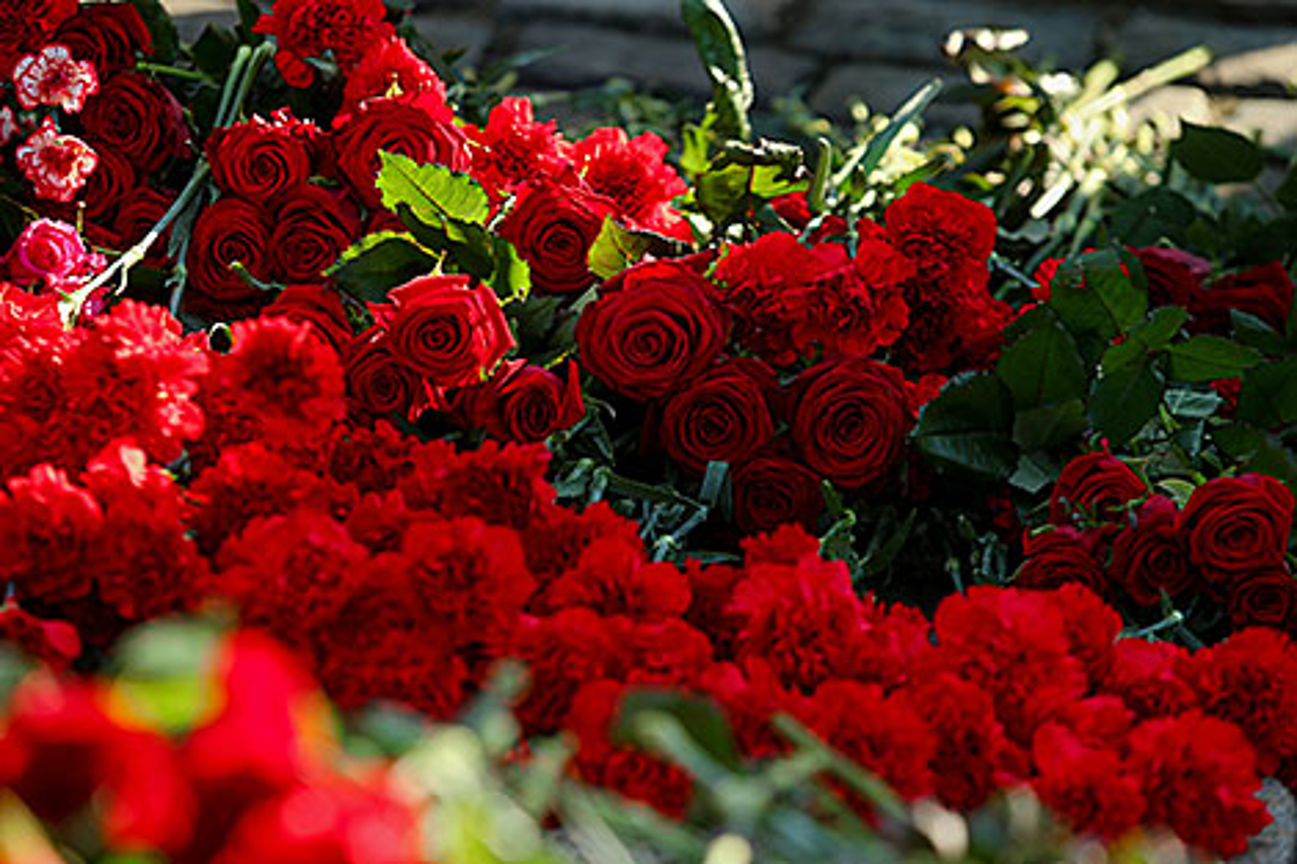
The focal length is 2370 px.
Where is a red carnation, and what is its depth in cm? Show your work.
Location: (1199, 782)
Edge pixels: (1152, 721), (1245, 848)
Span in pixels = √((1245 - 1152)² + (848 - 721)²) = 157 px
Physical span ≈ 5.8 cm
Depth = focal length · physical span / span in pixels = 2370 · 5.8 / 157 = 87.6 cm
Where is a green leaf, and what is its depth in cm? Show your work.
Location: (685, 716)
Edge pixels: (622, 699), (732, 738)
Span in pixels = √((732 - 622)² + (738 - 699)²) = 117 px
Physical span ≈ 3.8 cm
Depth = focal length · physical span / span in pixels = 2370 · 3.8 / 117 = 77.0 cm
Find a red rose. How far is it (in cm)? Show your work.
Location: (652, 329)
Edge pixels: (583, 362), (710, 302)
Span in pixels = √((710 - 583)² + (362 - 302)²) = 140 px
Physical span ≈ 6.6 cm
Depth = focal length · physical span / span in pixels = 2370 · 6.6 / 140 = 111.7 cm
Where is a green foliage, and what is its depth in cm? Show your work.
Location: (382, 266)
Edge pixels: (327, 274), (431, 252)
Span in pixels = √((431 - 327)² + (274 - 252)²) = 106 px
Physical span ≈ 5.1 cm
Depth = focal length · physical span / span in pixels = 2370 · 5.1 / 106 = 114.0 cm
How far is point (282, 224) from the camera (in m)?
1.194
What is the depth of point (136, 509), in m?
0.901
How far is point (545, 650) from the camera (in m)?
0.874
